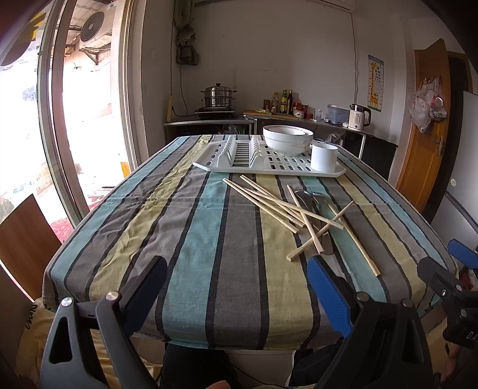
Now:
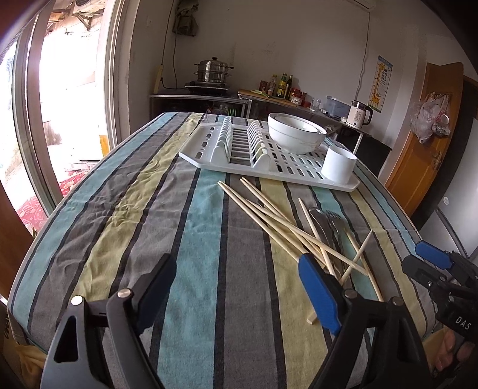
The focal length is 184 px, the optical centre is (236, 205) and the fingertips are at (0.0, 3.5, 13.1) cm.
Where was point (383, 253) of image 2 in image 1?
[368, 220]
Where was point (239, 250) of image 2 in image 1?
[236, 216]
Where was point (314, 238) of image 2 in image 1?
[295, 206]
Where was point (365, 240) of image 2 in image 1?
[345, 207]
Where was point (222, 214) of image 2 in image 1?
[224, 197]
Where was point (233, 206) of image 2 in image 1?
[233, 192]
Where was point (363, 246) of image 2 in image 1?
[342, 211]
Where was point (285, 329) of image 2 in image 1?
[268, 263]
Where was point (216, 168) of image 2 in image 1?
[221, 170]
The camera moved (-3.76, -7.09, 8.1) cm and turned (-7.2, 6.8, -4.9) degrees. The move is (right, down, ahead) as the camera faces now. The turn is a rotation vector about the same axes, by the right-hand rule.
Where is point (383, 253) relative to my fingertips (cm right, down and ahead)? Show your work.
Same point in image 1: (368, 220)
Lens distortion: too large to triangulate
Estimated depth: about 22.3 cm
Right of the camera: about 24.3 cm
Down from the camera: about 8.0 cm
Offset = (right, down, depth) - fingertips = (24.3, 8.0, 22.3) - (0.0, 3.5, 13.1) = (24.3, 4.5, 9.2) cm
Would the fingertips close on that exact spot? no
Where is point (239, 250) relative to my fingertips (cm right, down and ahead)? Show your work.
Same point in image 1: (236, 216)
Lens distortion: small
With the camera's turn undone = (236, 216) rotated by (7.2, -6.8, 4.9) degrees = (214, 192)
Shift in y = 192 - 250 = -58 px
Pixels from centre = 192 - 205 = -13 px
Depth = (focal length * move down - pixels from centre * move ahead) / shift = (184 * (-7.09) - (-13) * 8.1) / (-58) = (-1304.56 - (-105.3)) / (-58) = -1199.26 / (-58) = 20.7 cm
Right of the camera = (x - centre x) * depth / focal length = (239 - 236) * 20.7 / 184 = 0.3 cm
Down from the camera = (y - centre y) * depth / focal length = (250 - 205) * 20.7 / 184 = 5.1 cm
Offset = (right, down, depth) - fingertips = (0.3, 5.1, 20.7) - (0.0, 3.5, 13.1) = (0.3, 1.6, 7.6) cm
Would the fingertips close on that exact spot? no
